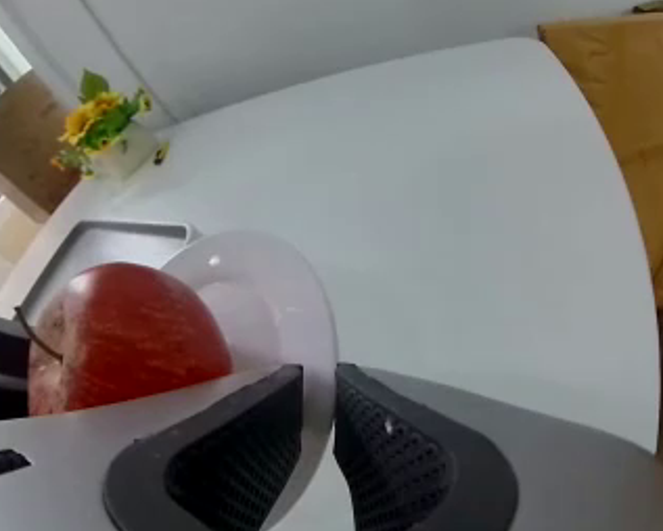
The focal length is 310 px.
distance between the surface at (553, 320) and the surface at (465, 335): 5 cm.
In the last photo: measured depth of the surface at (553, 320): 15 cm.
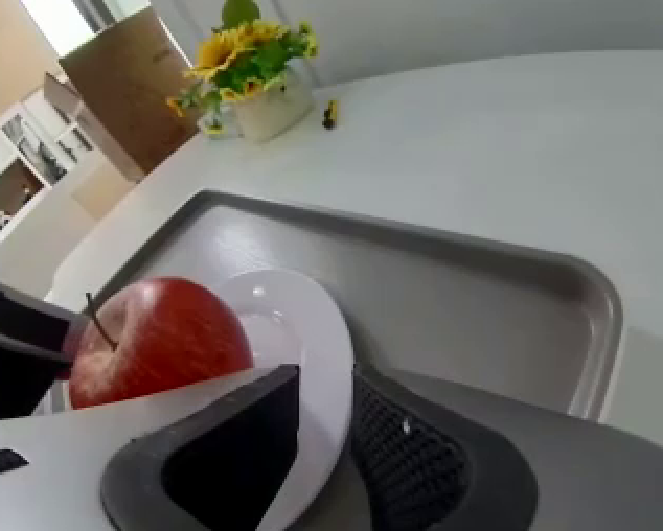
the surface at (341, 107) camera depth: 40 cm.
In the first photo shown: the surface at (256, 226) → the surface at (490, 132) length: 22 cm.
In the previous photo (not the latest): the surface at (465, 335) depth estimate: 17 cm.
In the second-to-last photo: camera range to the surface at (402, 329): 18 cm.
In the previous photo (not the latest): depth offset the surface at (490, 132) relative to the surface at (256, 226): -6 cm.
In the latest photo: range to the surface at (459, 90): 30 cm.
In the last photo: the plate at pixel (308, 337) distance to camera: 16 cm.
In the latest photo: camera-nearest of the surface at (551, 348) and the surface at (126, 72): The surface at (551, 348).
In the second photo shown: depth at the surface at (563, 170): 18 cm.
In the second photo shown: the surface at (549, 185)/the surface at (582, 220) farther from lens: The surface at (549, 185).
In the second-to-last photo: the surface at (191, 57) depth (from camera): 57 cm.
